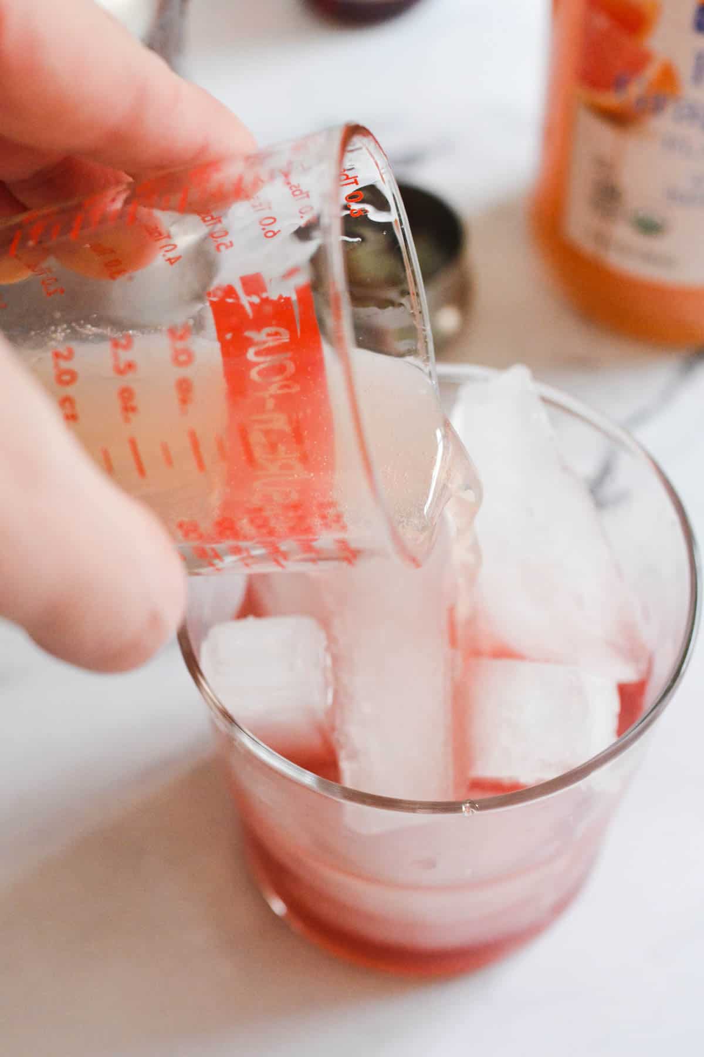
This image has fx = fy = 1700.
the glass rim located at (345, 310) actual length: 2.1 inches
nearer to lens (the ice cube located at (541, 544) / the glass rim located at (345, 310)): the glass rim
